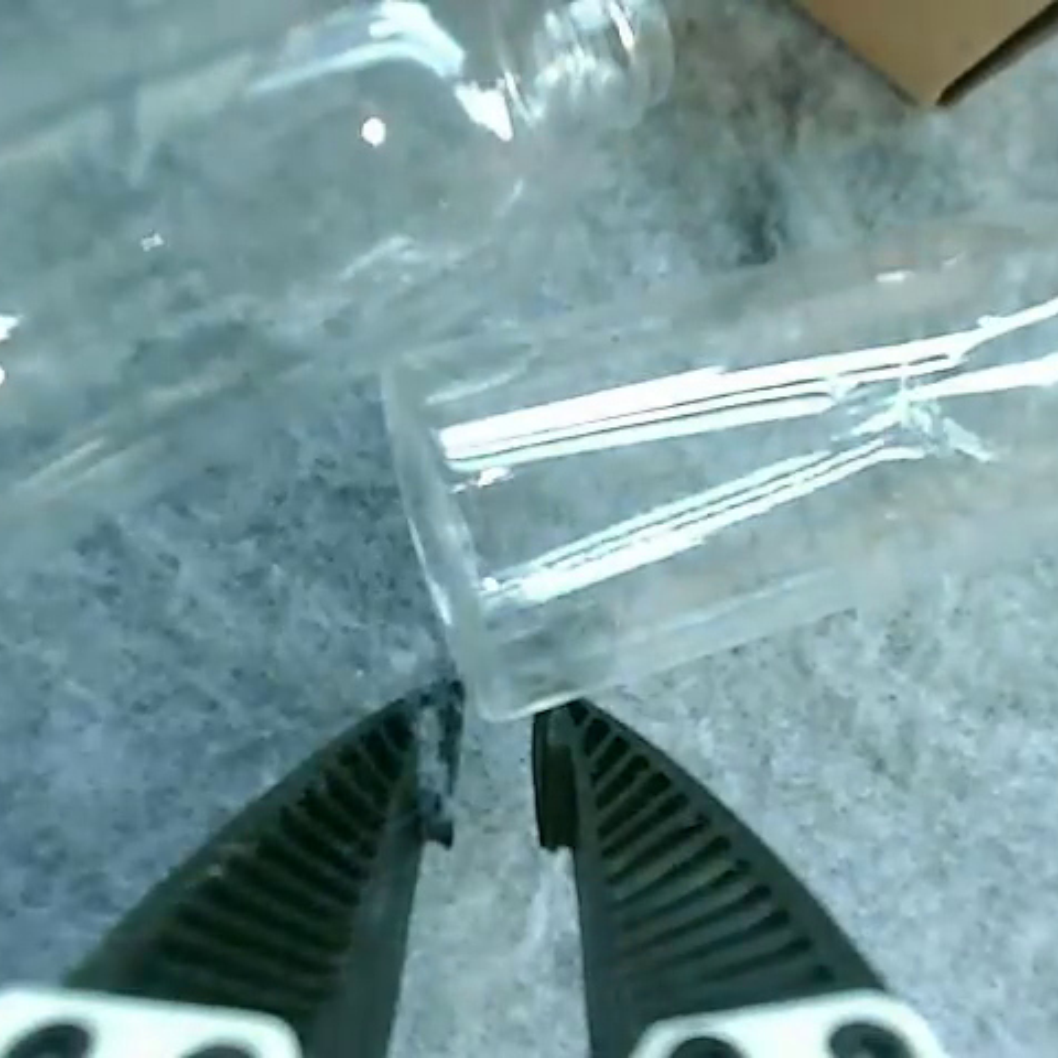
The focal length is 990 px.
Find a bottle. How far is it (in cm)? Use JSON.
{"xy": [655, 483], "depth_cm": 12.8}
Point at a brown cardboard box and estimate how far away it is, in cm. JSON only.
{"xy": [935, 45], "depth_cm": 13.6}
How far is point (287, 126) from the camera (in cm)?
13.0
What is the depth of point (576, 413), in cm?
13.0
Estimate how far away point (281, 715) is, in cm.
12.6
